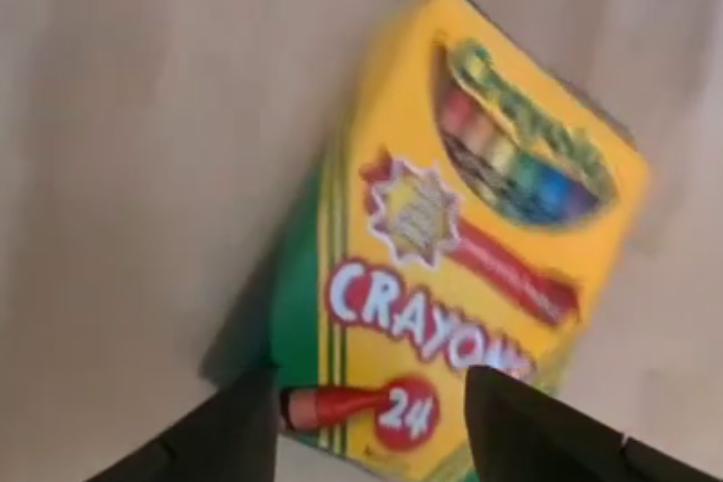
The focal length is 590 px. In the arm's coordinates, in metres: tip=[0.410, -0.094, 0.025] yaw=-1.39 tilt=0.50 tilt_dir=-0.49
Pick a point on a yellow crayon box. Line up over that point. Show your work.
Yellow crayon box: pixel (462, 271)
Where the gripper would land: (355, 389)
Error right in the image: about 0.024 m
Error up in the image: about 0.024 m
Image right, in the arm's axes = (cos(yaw), sin(yaw)) = (cos(-1.39), sin(-1.39)) = (0.180, -0.984)
Image up, in the arm's axes = (-sin(yaw), cos(yaw)) = (0.984, 0.180)
Move = error right * image right + error up * image up = 0.024 * (0.180, -0.984) + 0.024 * (0.984, 0.180) = (0.028, -0.019) m
New position = tip + move = (0.410, -0.094) + (0.028, -0.019) = (0.438, -0.113) m
Distance to move = sqrt(0.028^2 + (-0.019)^2) = 0.034 m
Lined up before the move (within 0.02 m)? 0.034 >= 0.02, so no
